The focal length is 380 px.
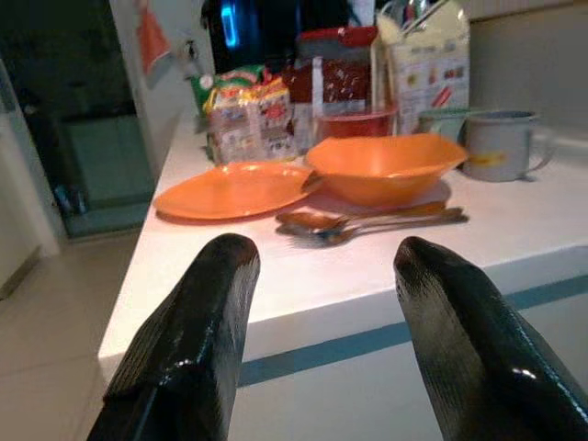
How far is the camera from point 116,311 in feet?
1.000

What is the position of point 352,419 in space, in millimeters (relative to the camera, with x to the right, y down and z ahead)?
(54, 198, 370)

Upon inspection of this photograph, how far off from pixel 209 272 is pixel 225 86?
0.688m

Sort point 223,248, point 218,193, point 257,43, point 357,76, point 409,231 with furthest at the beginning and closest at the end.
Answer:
point 257,43
point 357,76
point 218,193
point 409,231
point 223,248

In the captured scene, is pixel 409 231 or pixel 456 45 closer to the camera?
pixel 409 231

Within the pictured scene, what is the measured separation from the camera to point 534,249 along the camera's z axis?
1.106 ft

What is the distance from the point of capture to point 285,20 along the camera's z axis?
775mm

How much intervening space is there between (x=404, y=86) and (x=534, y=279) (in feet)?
1.267

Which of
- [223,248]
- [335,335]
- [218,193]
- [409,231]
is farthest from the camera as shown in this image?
[218,193]

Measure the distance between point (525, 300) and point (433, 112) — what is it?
0.335 meters

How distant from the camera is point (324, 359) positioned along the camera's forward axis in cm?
32.8

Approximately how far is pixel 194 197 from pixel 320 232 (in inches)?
9.27

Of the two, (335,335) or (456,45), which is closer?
(335,335)

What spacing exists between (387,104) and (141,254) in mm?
477

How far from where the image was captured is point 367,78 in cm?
67.6

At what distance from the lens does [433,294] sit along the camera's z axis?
79 mm

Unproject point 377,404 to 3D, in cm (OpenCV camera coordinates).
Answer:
(7.8, 18.4, 37.0)

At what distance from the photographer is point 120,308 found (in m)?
0.309

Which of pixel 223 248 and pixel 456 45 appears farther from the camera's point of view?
pixel 456 45

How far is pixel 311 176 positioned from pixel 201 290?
19.27 inches

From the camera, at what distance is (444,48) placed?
0.606 metres

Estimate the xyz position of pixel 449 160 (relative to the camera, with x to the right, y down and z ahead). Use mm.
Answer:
(185, -73, 455)

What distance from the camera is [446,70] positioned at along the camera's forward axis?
24.41 inches
